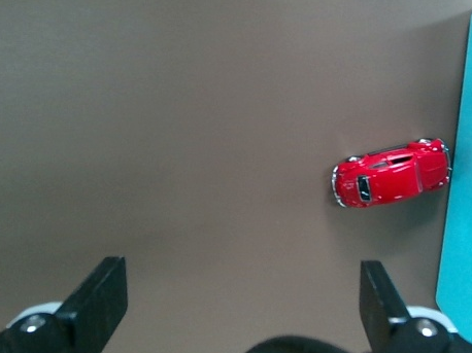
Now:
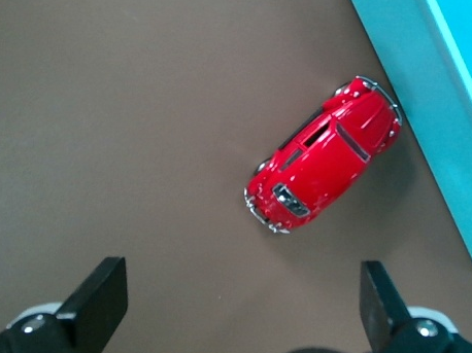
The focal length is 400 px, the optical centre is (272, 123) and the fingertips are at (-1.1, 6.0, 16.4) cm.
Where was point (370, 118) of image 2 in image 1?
[434, 168]
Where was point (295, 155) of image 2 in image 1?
[381, 164]
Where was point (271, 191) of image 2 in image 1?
[355, 177]
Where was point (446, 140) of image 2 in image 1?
out of view
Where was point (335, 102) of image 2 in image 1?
[417, 146]
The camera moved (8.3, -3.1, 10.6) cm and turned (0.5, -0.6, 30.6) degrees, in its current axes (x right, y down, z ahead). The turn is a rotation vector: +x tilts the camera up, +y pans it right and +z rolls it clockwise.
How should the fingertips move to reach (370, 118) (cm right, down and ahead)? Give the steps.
Same point in image 1: (434, 168)
Lens distortion: small
Corrected for the turn = (434, 168) rotated by (-0.5, 0.6, -30.6) degrees = (440, 81)
Parallax in x = 440 - 370 = 70 px
Pixels from centre = 440 - 272 = 168 px
Depth = (focal length * move right - pixels from centre * move ahead) / parallax = (400 * 8.3 - 168 * 10.6) / 70 = (3320 - 1780.8) / 70 = 1539.2 / 70 = 22.0 cm
Right of the camera = (x - centre x) * depth / focal length = (370 - 272) * 22.0 / 400 = 5.4 cm
Down from the camera = (y - centre y) * depth / focal length = (118 - 123) * 22.0 / 400 = -0.3 cm
From the fingertips = (right, down, depth) - fingertips = (5.4, -0.3, 22.0) - (-1.1, 6.0, 16.4) = (6.5, -6.3, 5.6) cm
Between the fingers? no
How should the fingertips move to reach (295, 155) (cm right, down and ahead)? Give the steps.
Same point in image 1: (381, 164)
Lens distortion: small
Corrected for the turn = (381, 164) rotated by (-0.5, 0.6, -30.6) degrees = (392, 105)
Parallax in x = 392 - 295 = 97 px
Pixels from centre = 392 - 272 = 120 px
Depth = (focal length * move right - pixels from centre * move ahead) / parallax = (400 * 8.3 - 120 * 10.6) / 97 = (3320 - 1272) / 97 = 2048 / 97 = 21.1 cm
Right of the camera = (x - centre x) * depth / focal length = (295 - 272) * 21.1 / 400 = 1.2 cm
Down from the camera = (y - centre y) * depth / focal length = (155 - 123) * 21.1 / 400 = 1.7 cm
From the fingertips = (right, down, depth) - fingertips = (1.2, 1.7, 21.1) - (-1.1, 6.0, 16.4) = (2.3, -4.3, 4.7) cm
Between the fingers? no
